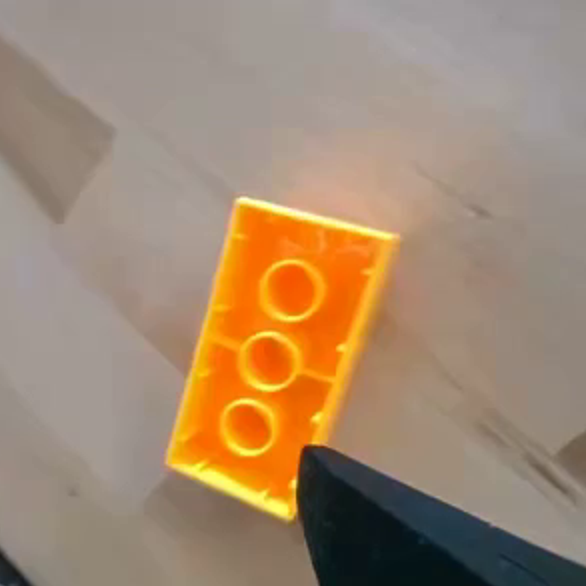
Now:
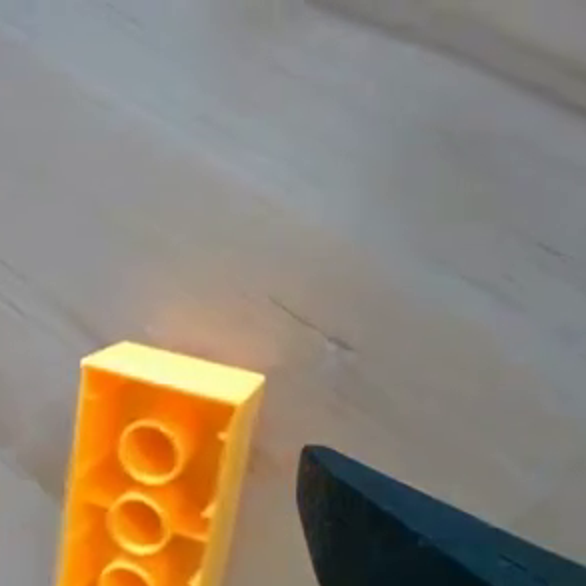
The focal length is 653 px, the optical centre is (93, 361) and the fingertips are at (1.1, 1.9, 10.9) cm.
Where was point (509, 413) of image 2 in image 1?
out of view
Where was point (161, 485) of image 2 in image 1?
[297, 322]
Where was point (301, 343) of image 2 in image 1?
[440, 208]
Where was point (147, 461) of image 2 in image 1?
[285, 300]
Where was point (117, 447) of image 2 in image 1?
[258, 285]
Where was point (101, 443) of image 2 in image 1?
[241, 282]
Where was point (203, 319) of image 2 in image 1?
[345, 182]
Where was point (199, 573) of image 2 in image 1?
[321, 411]
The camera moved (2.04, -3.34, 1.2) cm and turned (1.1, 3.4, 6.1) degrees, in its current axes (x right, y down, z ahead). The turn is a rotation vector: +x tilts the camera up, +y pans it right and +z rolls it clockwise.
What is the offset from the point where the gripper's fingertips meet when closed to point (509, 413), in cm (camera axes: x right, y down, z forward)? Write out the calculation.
Same point in image 1: out of view, so can't triangulate
Depth by eye: about 11.6 cm
Right of the camera = (x - centre x) * depth / focal length = (509 - 93) * 11.6 / 653 = 7.4 cm
Down from the camera = (y - centre y) * depth / focal length = (413 - 361) * 11.6 / 653 = 0.9 cm
From the fingertips = (right, down, depth) - fingertips = (7.4, 0.9, 11.6) - (1.1, 1.9, 10.9) = (6.3, -1.0, 0.7) cm
Would closing now pinch that exact spot? no
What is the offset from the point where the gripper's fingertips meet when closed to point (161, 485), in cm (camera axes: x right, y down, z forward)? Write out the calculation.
Same point in image 1: (297, 322)
Lens distortion: small
With the camera's turn undone = (297, 322) rotated by (-1.1, -3.4, -6.1) degrees = (251, 316)
Shift in y = 316 - 485 = -169 px
Pixels from centre = 316 - 361 = -45 px
Depth = (focal length * move down - pixels from centre * move ahead) / shift = (653 * (-3.34) - (-45) * 1.2) / (-169) = (-2181.02 - (-54)) / (-169) = -2127.02 / (-169) = 12.6 cm
Right of the camera = (x - centre x) * depth / focal length = (161 - 93) * 12.6 / 653 = 1.3 cm
Down from the camera = (y - centre y) * depth / focal length = (485 - 361) * 12.6 / 653 = 2.4 cm
From the fingertips = (right, down, depth) - fingertips = (1.3, 2.4, 12.6) - (1.1, 1.9, 10.9) = (0.2, 0.5, 1.7) cm
Would closing now pinch that exact spot? maybe
